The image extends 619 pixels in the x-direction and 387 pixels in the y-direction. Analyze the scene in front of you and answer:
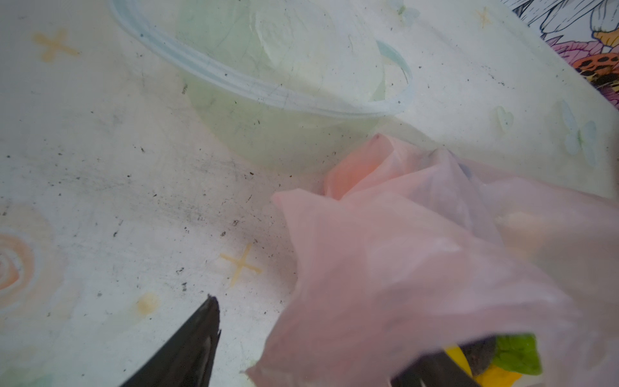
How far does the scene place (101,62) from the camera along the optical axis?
14.5 centimetres

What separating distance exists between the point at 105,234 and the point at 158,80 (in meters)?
0.108

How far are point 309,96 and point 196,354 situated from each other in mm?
188

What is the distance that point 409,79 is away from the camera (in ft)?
0.808

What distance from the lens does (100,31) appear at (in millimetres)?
146

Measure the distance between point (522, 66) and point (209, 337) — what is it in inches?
19.23

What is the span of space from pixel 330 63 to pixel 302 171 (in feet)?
0.347

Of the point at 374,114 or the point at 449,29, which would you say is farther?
the point at 449,29

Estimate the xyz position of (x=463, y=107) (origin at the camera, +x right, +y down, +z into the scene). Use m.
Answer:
(0.191, -0.101, 0.274)

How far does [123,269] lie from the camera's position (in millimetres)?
141

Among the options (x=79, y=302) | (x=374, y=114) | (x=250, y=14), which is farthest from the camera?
(x=374, y=114)

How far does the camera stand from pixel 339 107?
8.28 inches

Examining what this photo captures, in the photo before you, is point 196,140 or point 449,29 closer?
point 196,140

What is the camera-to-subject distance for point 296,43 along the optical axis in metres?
0.200

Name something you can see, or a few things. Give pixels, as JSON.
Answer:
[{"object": "clear bowl", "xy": [267, 90]}]

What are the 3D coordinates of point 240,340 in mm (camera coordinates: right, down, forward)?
(-52, 101, 163)

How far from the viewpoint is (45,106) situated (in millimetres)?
132

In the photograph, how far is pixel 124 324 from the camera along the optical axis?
5.49 inches
